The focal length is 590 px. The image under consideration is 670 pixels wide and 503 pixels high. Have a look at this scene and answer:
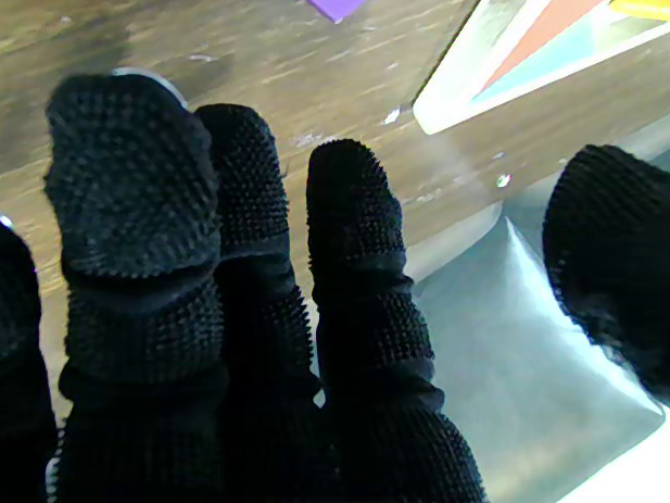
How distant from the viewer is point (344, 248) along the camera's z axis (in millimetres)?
116

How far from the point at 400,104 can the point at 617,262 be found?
14.0cm

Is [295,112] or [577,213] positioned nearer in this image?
[577,213]

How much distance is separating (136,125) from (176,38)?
5.8 centimetres

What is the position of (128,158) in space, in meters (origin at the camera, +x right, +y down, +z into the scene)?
(-0.021, -0.010, 0.058)

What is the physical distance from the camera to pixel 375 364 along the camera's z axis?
0.11 metres

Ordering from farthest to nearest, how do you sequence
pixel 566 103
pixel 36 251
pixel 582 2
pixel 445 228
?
pixel 445 228 → pixel 566 103 → pixel 582 2 → pixel 36 251

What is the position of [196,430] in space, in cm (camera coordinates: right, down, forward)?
(-1.7, 2.2, 7.3)

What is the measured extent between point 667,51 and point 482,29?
24.9 centimetres

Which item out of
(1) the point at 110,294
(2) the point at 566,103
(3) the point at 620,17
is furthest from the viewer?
(2) the point at 566,103

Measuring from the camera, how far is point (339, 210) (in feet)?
0.38

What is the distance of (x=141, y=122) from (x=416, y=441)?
74mm

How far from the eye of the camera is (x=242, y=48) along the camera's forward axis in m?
0.12

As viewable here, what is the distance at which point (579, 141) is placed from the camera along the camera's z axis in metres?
0.49

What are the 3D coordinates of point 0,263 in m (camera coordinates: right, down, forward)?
(-0.042, 0.002, 0.069)

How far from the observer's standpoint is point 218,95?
134 millimetres

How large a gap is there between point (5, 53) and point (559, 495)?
19.76 inches

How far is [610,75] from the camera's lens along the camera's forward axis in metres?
0.34

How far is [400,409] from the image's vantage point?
0.11m

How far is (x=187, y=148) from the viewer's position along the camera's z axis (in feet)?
0.20

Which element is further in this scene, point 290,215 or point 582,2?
point 290,215

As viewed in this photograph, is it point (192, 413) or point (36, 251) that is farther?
point (36, 251)
